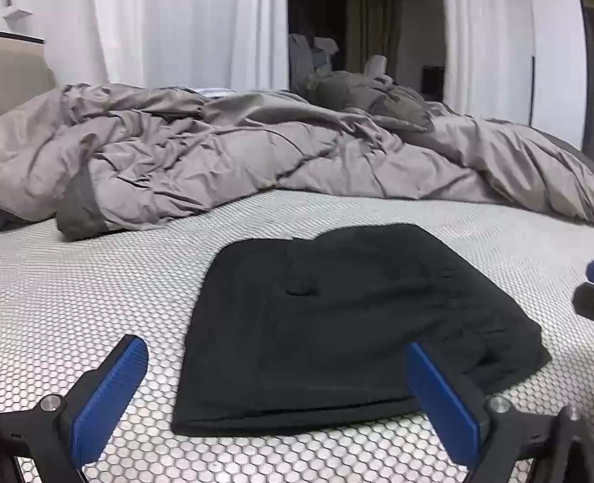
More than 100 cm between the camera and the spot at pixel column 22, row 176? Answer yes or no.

No.

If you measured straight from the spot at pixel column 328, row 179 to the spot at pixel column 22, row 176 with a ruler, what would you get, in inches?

30.4 in.

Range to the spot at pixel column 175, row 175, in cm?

65.2 cm.

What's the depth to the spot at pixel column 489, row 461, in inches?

1.9 in.

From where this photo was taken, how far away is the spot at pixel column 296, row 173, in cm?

78.1 cm.

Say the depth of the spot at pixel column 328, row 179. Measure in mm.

773 mm.

